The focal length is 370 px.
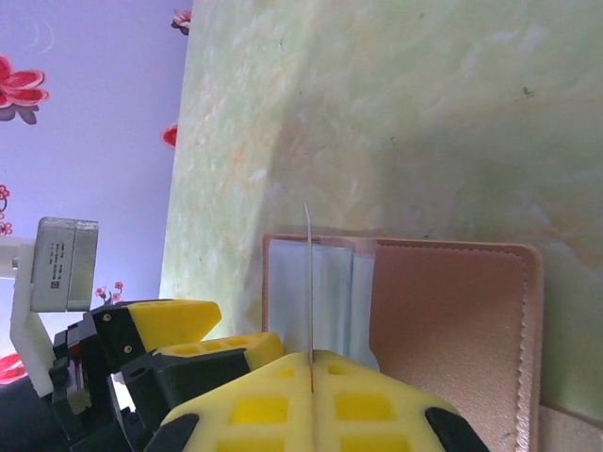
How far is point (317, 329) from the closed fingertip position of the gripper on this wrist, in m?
0.089

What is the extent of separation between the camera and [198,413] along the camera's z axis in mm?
64

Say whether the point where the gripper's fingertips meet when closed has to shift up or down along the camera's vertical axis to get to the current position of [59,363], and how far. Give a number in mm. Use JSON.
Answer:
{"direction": "down", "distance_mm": 31}

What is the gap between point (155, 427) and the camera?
14.1 cm

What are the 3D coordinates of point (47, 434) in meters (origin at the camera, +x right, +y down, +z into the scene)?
(-0.109, 0.089, 0.155)

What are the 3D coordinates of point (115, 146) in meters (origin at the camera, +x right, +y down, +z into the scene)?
(-0.285, -0.121, 0.549)

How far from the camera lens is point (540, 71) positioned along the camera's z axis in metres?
0.102

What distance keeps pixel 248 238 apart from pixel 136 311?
0.295 feet

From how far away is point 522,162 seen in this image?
10.4 centimetres

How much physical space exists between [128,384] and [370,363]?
93 mm

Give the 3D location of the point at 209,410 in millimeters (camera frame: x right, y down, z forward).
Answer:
(-17, 33, 65)

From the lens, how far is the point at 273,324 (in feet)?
0.685

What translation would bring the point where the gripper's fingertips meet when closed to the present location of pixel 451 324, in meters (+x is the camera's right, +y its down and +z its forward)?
(0.044, -0.006, 0.021)

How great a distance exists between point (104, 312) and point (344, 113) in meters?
0.194

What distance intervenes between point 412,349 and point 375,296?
25 mm

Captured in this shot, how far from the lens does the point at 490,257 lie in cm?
10.5

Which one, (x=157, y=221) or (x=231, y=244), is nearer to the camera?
(x=231, y=244)

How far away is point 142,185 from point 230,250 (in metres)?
0.351

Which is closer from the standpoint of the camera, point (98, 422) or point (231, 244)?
point (98, 422)

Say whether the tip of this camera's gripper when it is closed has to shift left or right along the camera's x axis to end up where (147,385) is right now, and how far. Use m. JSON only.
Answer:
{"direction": "left", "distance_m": 0.062}

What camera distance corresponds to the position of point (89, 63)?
1.687ft

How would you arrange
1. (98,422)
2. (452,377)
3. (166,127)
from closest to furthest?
(452,377)
(98,422)
(166,127)

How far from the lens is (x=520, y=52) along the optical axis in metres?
0.107

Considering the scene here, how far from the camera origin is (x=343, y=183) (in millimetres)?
176

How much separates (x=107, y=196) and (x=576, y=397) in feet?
1.970

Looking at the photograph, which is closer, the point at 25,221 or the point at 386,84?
the point at 386,84

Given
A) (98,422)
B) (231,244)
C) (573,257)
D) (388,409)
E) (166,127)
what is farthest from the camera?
(166,127)
